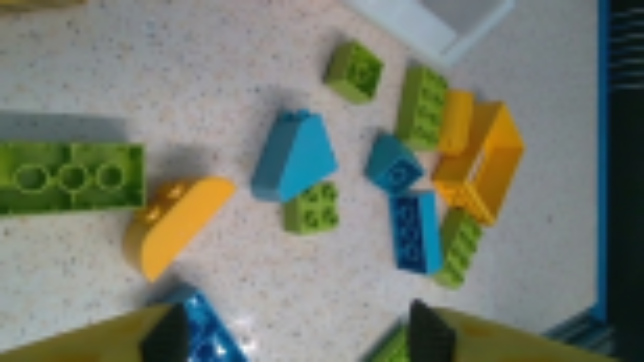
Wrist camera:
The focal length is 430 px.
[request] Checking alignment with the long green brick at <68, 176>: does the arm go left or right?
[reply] left
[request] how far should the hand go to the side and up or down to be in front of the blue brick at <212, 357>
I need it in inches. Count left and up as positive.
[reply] [1.9, -4.8]
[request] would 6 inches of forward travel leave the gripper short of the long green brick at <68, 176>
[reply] No.
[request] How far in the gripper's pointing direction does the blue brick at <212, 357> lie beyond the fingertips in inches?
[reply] 3.6
